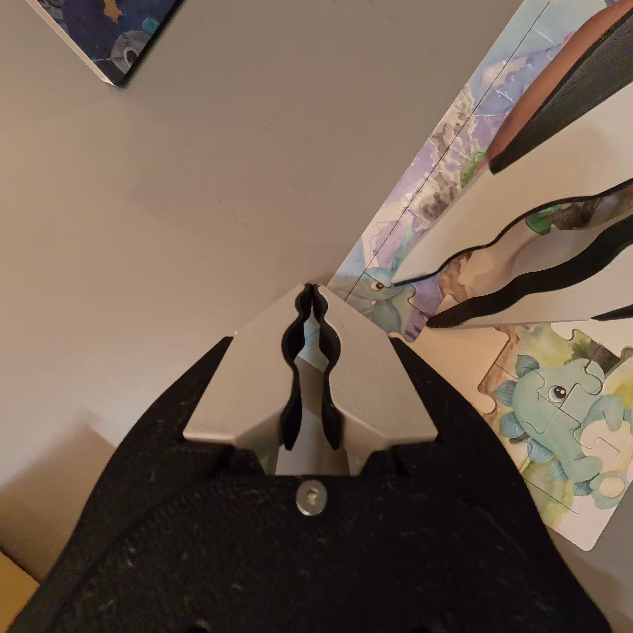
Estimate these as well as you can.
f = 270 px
(1) Along the viewing direction, how far away is the puzzle board at (441, 192)? Report lengths in centimetres.
Solution: About 15.9 cm
(2) What is the depth separation between the point at (191, 375) and the green-blue dinosaur at (561, 411), the farther of the two? Report lengths in centimetres.
Solution: About 8.0 cm
(3) Which of the point at (303, 100) and the point at (56, 602) is at the front, depth-wise?
Solution: The point at (56, 602)
(4) Can you tell how far the point at (493, 545) is from the camera? Report lengths in centimetres.
Solution: About 4.5 cm
(5) how far is it the puzzle board at (441, 192) to the green-blue dinosaur at (561, 411)
Report lengths in centimetres.
Solution: About 15.1 cm
(6) Which of the two, the point at (491, 195) or the point at (442, 371), is further from the camera?
Solution: The point at (442, 371)
(7) What distance is the point at (558, 159) from the camera at? Report lengths in centimetres.
Solution: About 8.5 cm
